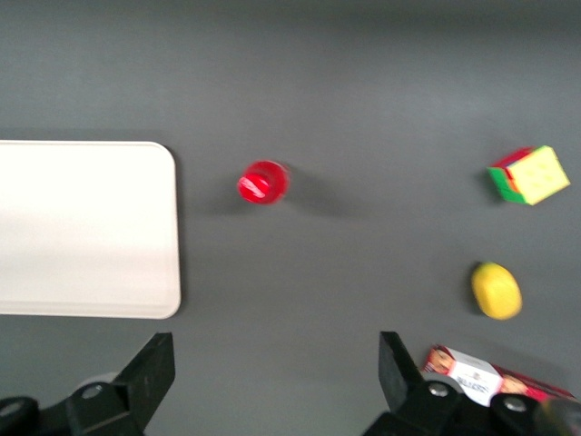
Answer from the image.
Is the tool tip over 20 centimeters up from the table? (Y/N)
Y.
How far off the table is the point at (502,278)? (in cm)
It's 4.2 centimeters up.
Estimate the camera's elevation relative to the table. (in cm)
The camera is at 51.1 centimeters.
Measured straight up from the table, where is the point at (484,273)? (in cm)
Its height is 2.7 centimeters.
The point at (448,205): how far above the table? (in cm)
It's 0.0 centimeters up.
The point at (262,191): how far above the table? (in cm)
Its height is 18.4 centimeters.
